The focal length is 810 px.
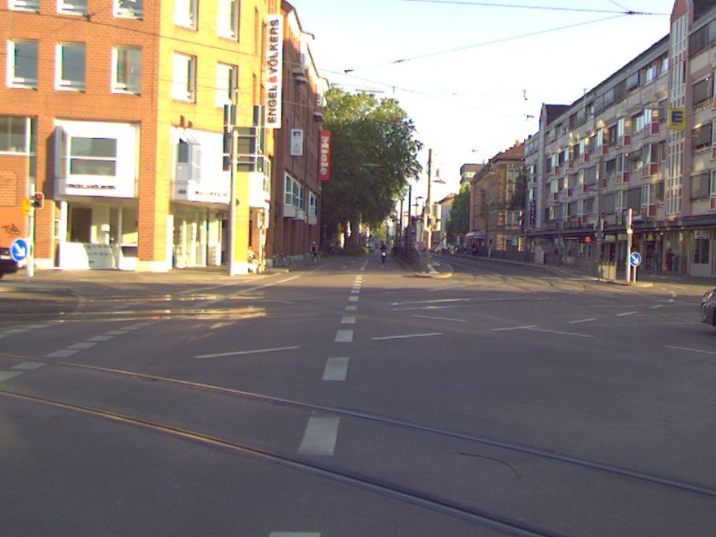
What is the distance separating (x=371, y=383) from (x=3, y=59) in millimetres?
33465

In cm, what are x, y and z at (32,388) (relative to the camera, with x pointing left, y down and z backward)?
(304, 108, -792)

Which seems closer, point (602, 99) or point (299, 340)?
point (299, 340)

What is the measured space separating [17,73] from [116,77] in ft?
30.4

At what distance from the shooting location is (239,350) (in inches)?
416

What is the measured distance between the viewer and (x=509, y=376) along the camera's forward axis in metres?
8.88

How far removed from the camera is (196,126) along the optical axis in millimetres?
38618

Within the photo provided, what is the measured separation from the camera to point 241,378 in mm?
8697

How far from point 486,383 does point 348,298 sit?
12592 mm

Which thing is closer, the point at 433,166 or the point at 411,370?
the point at 411,370

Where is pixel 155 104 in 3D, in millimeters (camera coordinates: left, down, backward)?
(8940, -7029, -36816)

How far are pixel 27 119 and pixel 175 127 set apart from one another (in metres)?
6.26

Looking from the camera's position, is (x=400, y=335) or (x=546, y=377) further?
(x=400, y=335)

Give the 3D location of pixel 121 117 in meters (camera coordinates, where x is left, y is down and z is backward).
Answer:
(10.47, -6.46, -37.01)

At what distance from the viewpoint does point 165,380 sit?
8471mm

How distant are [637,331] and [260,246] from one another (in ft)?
102

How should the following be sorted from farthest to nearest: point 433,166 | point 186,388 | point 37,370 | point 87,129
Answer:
1. point 433,166
2. point 87,129
3. point 37,370
4. point 186,388

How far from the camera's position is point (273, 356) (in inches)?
399

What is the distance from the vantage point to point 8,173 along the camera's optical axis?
120 ft

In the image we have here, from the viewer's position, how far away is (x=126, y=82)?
3702 centimetres

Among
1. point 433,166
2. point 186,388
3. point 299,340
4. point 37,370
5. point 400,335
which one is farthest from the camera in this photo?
point 433,166

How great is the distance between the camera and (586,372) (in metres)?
9.15

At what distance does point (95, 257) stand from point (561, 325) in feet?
92.1
